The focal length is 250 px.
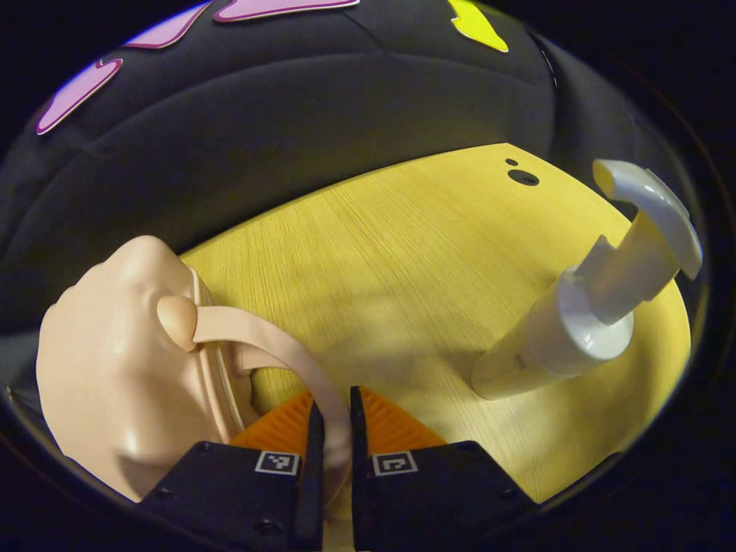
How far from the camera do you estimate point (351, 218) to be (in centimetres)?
28.3

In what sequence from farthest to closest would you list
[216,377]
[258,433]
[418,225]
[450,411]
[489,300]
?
[418,225]
[489,300]
[450,411]
[216,377]
[258,433]

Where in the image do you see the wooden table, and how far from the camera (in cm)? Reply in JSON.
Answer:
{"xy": [401, 260], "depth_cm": 24.0}

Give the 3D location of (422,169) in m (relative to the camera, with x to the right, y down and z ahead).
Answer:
(0.084, -0.179, 0.332)

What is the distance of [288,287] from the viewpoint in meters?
0.235

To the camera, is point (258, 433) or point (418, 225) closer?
point (258, 433)

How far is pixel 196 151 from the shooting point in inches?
7.07

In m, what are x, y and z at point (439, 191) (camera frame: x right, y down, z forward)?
(0.096, -0.125, 0.300)

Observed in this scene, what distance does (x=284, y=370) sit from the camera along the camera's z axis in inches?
7.08

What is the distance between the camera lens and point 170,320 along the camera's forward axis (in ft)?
0.323

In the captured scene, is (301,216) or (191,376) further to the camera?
(301,216)

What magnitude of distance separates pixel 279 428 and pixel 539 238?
0.313m

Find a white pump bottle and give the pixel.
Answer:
(577,322)

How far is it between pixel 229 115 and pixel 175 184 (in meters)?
0.106

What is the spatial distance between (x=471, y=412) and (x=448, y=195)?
0.276 meters

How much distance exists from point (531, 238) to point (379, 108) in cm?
25.1

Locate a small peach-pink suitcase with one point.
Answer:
(117, 376)

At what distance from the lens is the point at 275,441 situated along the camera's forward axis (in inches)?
2.85

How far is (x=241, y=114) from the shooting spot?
0.564 ft

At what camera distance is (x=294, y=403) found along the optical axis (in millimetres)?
109
